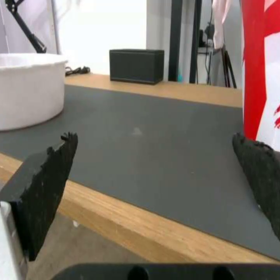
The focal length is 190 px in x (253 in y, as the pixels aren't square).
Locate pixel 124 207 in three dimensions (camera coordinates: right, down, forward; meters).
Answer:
(-0.019, 0.061, 0.229)

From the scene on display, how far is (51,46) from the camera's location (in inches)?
40.84

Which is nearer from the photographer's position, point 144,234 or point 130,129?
point 144,234

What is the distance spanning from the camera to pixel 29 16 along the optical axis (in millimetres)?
1044

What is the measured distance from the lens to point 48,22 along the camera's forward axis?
1.00m

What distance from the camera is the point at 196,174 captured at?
278 millimetres

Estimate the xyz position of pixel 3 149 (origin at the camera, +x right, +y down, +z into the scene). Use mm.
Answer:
(-247, 13, 342)

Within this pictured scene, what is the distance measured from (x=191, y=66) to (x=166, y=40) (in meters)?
0.41

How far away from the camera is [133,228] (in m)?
0.21

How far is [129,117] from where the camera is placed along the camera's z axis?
458mm

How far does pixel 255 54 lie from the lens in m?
0.21

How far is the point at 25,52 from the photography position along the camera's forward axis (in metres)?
1.14

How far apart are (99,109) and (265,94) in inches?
15.41

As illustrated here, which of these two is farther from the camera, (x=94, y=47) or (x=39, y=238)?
(x=94, y=47)

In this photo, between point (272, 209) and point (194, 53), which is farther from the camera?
point (194, 53)

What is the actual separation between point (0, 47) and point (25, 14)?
0.24 m

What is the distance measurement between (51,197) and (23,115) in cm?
37.0

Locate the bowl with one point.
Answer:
(11, 91)
